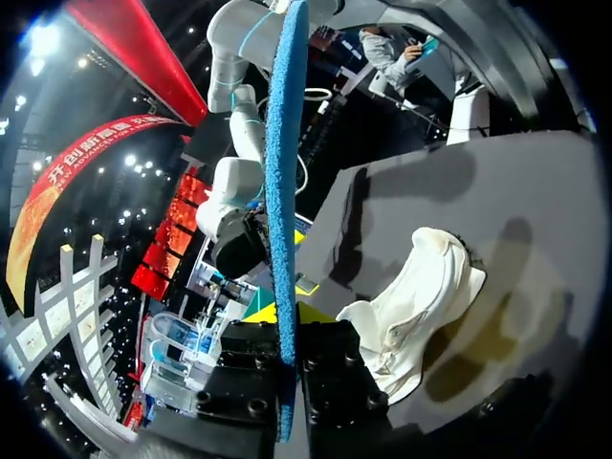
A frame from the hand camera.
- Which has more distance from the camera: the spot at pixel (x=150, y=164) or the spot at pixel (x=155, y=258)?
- the spot at pixel (x=155, y=258)
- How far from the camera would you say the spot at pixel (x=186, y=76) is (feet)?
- approx. 10.3 feet
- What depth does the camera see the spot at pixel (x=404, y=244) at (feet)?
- approx. 1.2 feet
